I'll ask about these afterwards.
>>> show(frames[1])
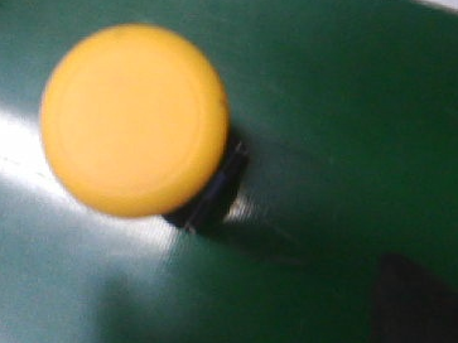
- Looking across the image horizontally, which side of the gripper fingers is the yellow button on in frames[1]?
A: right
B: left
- B
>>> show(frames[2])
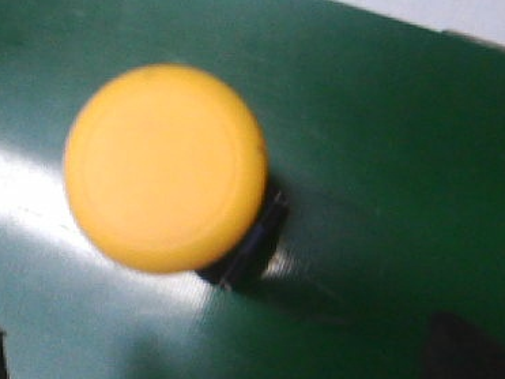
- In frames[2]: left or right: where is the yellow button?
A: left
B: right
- A
